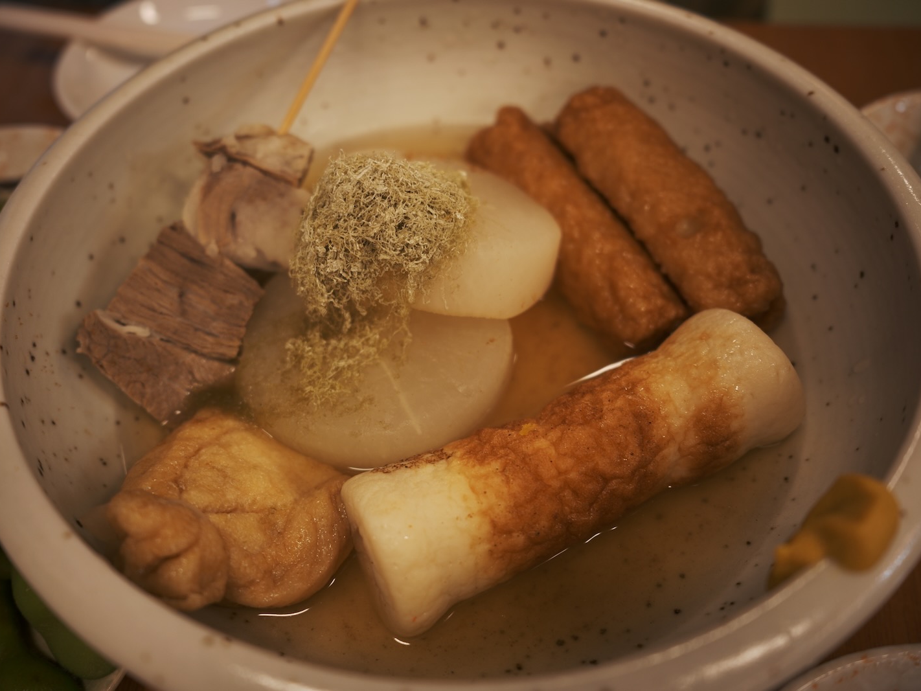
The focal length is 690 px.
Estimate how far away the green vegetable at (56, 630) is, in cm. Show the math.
Opposite edges: (11, 577), (109, 674)
True size ≈ 3.6 cm
Apparent size = sqrt((109 - 11)^2 + (674 - 577)^2) = 138 px
Depth = focal length * true size / apparent size = 690 * 3.6 / 138 = 18.0 cm
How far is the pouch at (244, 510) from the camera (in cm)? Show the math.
Opposite edges: (106, 511), (346, 513)
True size ≈ 5.7 cm
Apparent size = sqrt((346 - 106)^2 + (513 - 511)^2) = 240 px
Depth = focal length * true size / apparent size = 690 * 5.7 / 240 = 16.4 cm
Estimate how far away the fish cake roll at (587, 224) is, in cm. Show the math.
Opposite edges: (492, 124), (658, 342)
True size ≈ 8.8 cm
Apparent size = sqrt((658 - 492)^2 + (342 - 124)^2) = 274 px
Depth = focal length * true size / apparent size = 690 * 8.8 / 274 = 22.2 cm
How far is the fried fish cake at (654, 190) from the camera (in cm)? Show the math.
Opposite edges: (576, 93), (760, 317)
True size ≈ 8.9 cm
Apparent size = sqrt((760 - 576)^2 + (317 - 93)^2) = 290 px
Depth = focal length * true size / apparent size = 690 * 8.9 / 290 = 21.2 cm
